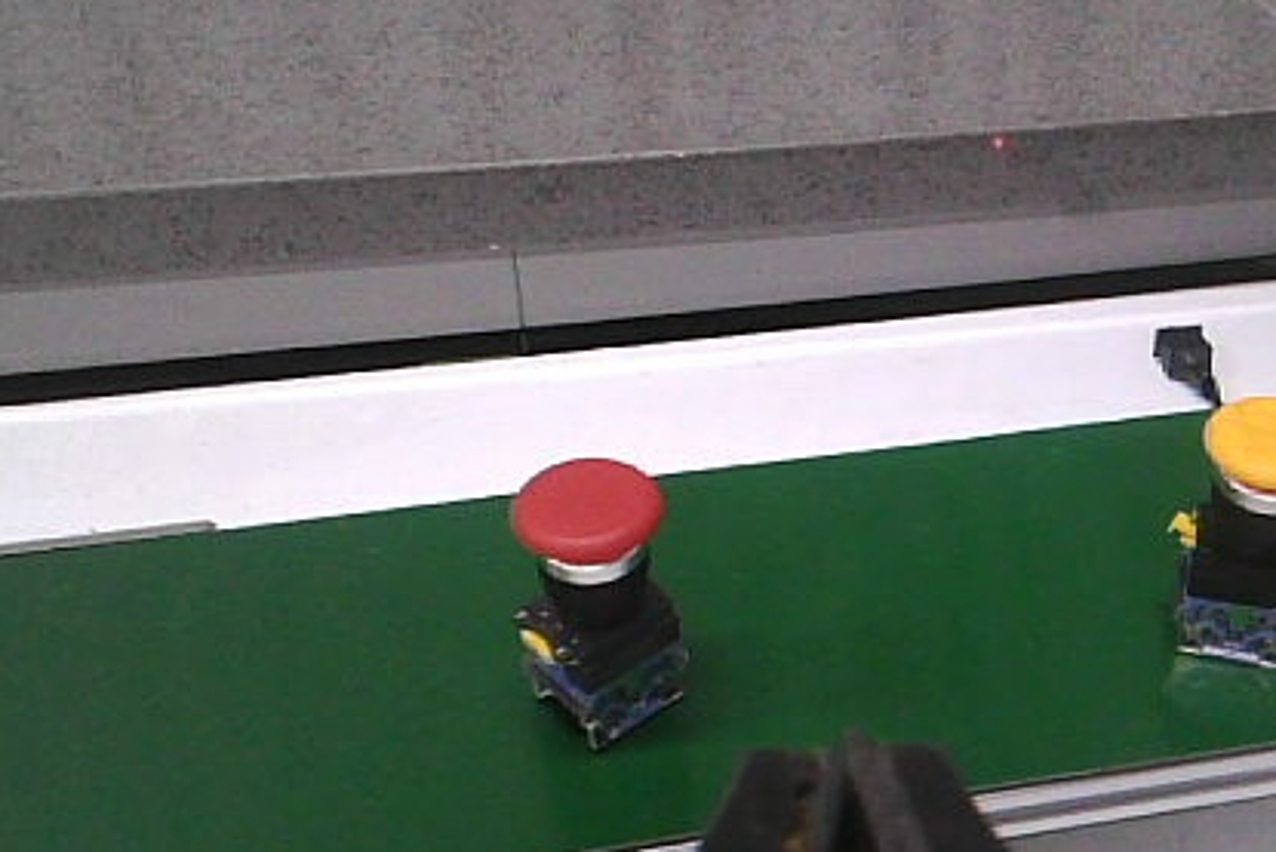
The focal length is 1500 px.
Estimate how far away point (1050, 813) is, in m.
0.415
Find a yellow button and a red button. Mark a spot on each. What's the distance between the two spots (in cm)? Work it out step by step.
Yellow button: pixel (1271, 444), depth ≈ 41.1 cm
Red button: pixel (588, 509), depth ≈ 38.7 cm
Offset across the image ≈ 18.3 cm
Depth offset = 41.1 − 38.7 = 2.4 cm
Total distance = √(offset across the image² + depth offset²) = √(18.3² + 2.4²) = 18.5 cm
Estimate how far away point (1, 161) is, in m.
0.603
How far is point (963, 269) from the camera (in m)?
0.698
